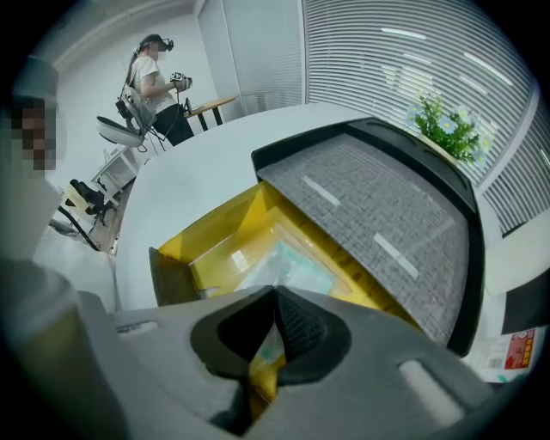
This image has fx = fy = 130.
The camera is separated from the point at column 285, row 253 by 12.6 cm.
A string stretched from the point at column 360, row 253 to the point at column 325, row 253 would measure 5.9 cm.
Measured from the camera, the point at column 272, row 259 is 12.4 cm away.
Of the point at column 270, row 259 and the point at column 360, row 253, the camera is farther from the point at column 270, row 259.
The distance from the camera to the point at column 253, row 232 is 14.3 cm.
